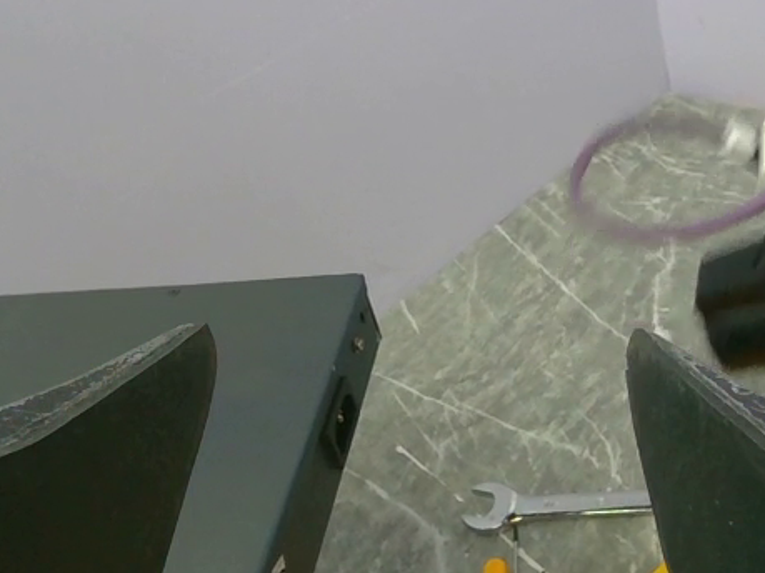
What's the forward offset of the wrench at [560, 503] from the fingertips along the tool axis? Use centimeters. Answer: That'd be 12.0 cm.
Sideways, where's the wrench at [560, 503] compared to the fingertips? Use centimeters. Answer: It's 9.0 cm right.
